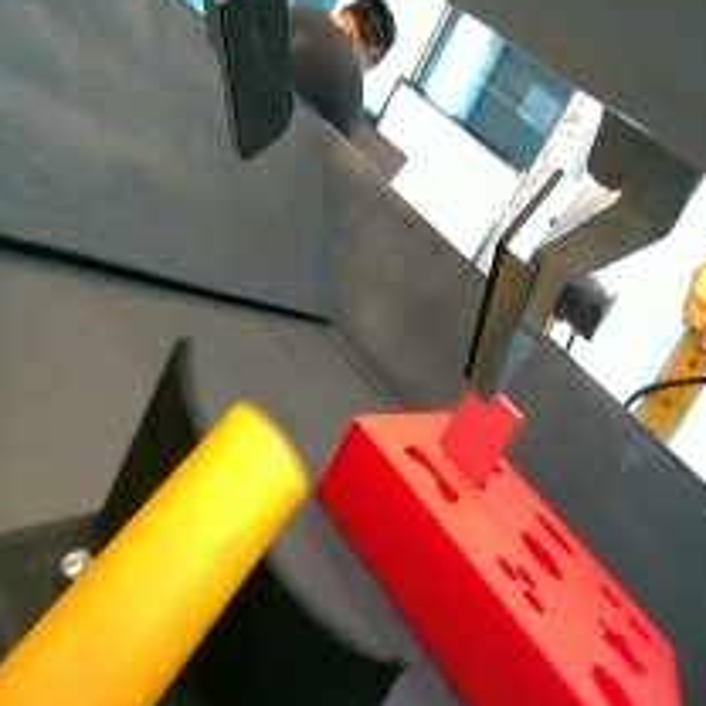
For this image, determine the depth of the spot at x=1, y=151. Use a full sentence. The spot at x=1, y=151 appears at a camera distance of 0.310 metres.
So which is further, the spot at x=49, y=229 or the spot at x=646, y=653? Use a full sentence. Given the spot at x=49, y=229 and the spot at x=646, y=653, the farther one from the lens is the spot at x=646, y=653.
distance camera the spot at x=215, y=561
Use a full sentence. The spot at x=215, y=561 appears at a camera distance of 0.154 metres.
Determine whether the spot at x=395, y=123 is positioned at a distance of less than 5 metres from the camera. Yes
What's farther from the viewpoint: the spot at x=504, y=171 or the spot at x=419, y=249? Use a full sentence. Of the spot at x=504, y=171 and the spot at x=419, y=249, the one farther from the camera is the spot at x=504, y=171.
